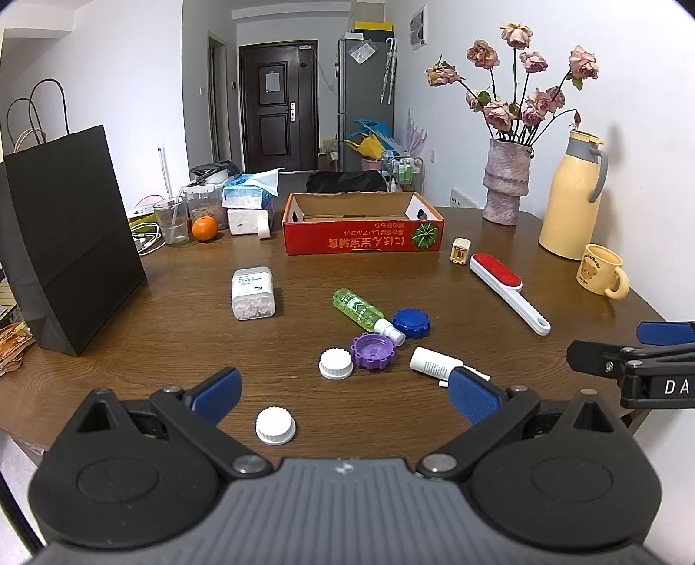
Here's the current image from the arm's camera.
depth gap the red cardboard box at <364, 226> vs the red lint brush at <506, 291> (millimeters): 130
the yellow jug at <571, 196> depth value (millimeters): 607
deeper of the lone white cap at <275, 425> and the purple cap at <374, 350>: purple cap
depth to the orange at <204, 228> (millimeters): 714
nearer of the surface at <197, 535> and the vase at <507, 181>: surface at <197, 535>
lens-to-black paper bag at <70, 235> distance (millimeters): 362
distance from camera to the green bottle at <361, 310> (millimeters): 452
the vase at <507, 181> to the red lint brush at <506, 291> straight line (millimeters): 435
